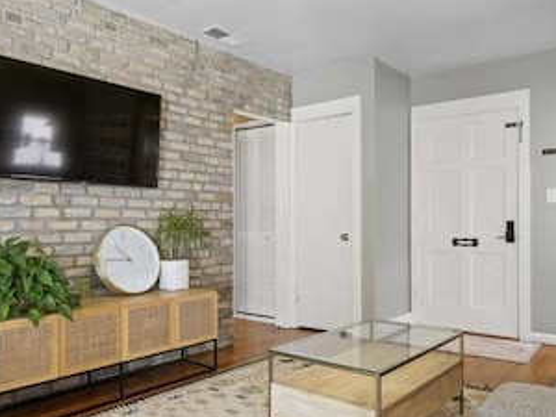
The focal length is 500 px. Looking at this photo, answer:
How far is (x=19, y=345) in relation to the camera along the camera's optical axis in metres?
2.41

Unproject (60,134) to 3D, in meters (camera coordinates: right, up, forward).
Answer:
(-1.31, 0.44, 3.01)

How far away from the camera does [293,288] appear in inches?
192

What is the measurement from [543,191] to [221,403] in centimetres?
312

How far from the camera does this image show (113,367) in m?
3.25

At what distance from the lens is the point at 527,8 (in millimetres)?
3406

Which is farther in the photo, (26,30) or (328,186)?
(328,186)

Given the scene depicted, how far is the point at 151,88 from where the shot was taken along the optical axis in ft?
11.8

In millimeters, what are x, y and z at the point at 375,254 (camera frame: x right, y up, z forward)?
(859, -417, 4385)

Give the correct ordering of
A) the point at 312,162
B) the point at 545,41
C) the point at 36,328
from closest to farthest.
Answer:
the point at 36,328 → the point at 545,41 → the point at 312,162

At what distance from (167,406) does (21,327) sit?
87 centimetres

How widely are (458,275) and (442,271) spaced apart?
0.16 metres

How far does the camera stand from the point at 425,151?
480 cm

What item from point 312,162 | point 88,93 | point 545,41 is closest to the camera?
point 88,93

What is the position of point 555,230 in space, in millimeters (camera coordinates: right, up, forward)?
(2262, -189, 4062)

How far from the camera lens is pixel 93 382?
3.13 meters

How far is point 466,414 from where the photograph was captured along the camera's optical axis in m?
2.56

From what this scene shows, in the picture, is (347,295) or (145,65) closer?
(145,65)

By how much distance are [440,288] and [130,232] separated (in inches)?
115

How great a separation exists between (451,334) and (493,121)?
8.37 feet

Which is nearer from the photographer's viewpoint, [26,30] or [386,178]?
[26,30]

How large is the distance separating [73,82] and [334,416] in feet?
8.02

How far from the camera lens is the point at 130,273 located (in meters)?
3.24
